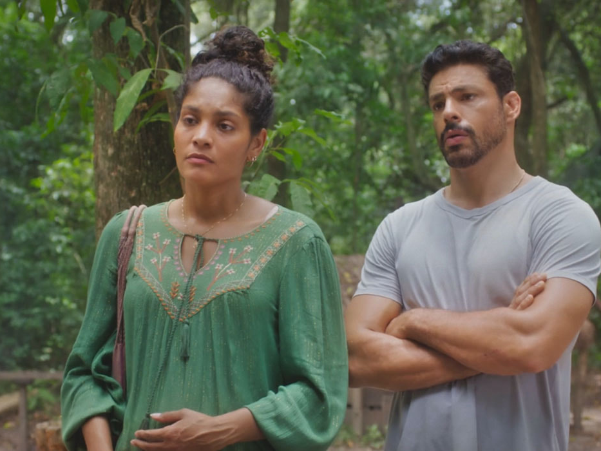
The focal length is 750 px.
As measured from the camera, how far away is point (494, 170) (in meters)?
2.26

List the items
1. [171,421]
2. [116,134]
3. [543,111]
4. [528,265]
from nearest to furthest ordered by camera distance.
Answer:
[171,421]
[528,265]
[116,134]
[543,111]

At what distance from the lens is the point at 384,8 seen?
939 centimetres

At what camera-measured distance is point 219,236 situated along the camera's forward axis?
1.90 m

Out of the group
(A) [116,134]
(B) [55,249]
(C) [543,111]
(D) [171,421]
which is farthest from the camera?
(B) [55,249]

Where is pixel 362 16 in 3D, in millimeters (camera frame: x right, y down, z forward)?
(771, -2580, 9259)

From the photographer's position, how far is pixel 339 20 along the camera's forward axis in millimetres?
9296

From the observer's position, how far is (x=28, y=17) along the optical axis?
1171cm

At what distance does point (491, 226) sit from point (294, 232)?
0.65m

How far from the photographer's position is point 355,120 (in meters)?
10.4

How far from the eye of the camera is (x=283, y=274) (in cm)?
182

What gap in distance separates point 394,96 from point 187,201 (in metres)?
10.5

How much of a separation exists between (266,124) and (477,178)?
2.31 ft

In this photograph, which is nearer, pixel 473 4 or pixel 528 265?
pixel 528 265

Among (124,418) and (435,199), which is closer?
(124,418)

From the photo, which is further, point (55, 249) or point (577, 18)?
point (577, 18)

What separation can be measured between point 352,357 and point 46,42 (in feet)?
30.9

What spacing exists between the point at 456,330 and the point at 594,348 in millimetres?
11420

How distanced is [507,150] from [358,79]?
24.1 feet

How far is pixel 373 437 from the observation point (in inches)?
273

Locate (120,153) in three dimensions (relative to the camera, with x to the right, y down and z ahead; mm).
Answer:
(-657, -264, 2753)

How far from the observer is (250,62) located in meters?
1.96

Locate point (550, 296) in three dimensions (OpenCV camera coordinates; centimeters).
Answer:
(66, 19, 198)
